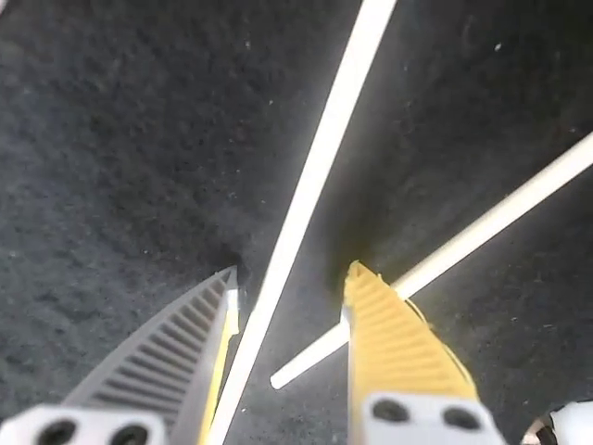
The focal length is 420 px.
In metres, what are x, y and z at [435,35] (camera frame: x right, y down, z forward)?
(0.033, -0.040, 0.094)

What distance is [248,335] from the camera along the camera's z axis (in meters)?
0.133

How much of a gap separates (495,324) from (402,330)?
0.059m

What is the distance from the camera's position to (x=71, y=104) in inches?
3.73

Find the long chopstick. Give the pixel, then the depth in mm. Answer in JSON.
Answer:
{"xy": [310, 199], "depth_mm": 111}

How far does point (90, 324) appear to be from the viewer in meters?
0.123

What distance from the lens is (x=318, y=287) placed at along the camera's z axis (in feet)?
0.414

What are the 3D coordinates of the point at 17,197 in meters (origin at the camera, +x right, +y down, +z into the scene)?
(-0.065, -0.005, 0.102)

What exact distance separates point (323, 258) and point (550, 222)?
0.065m

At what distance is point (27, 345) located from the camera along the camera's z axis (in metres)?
0.125

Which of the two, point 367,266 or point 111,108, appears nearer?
point 111,108

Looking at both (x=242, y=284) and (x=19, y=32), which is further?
(x=242, y=284)

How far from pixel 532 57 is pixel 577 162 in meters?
0.033

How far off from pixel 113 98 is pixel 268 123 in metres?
0.035

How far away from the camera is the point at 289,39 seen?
0.300 ft

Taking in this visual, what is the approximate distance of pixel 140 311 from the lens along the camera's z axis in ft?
0.403

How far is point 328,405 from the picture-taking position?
15.2 centimetres
